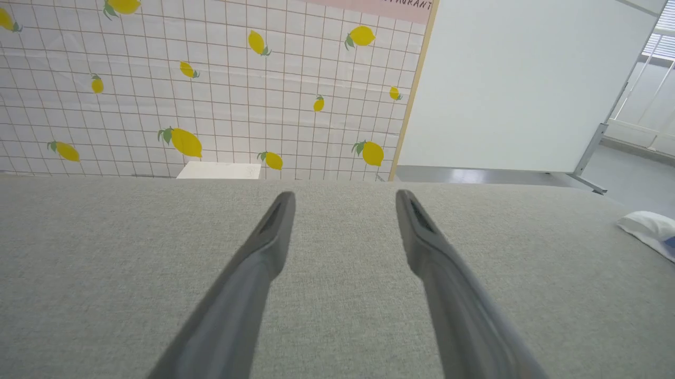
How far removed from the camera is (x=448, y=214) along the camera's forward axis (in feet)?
1.04

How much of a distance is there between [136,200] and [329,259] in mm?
220

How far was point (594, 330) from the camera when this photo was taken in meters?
0.19

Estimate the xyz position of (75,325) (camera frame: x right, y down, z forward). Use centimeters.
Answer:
(-16.5, 9.2, 15.1)

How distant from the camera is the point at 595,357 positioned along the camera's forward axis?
0.564ft

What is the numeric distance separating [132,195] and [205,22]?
1.825 feet

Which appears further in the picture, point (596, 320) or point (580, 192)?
point (580, 192)

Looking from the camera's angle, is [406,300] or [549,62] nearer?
[406,300]

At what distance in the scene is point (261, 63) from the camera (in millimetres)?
706

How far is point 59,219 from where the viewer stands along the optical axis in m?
0.23

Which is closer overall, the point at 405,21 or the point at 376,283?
the point at 376,283

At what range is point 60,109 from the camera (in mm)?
673

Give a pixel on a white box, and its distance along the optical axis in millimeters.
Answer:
[218, 170], 788 millimeters

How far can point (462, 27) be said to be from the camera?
0.90 m

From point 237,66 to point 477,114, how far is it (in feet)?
3.15

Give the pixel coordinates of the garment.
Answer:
[648, 228]

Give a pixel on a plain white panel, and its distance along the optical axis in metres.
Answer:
(517, 79), 1.040 metres

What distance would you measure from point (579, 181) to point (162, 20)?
191.5 cm

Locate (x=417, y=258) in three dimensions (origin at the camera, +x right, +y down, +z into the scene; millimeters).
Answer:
(26, 26, 82)

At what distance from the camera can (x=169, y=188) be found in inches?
11.96
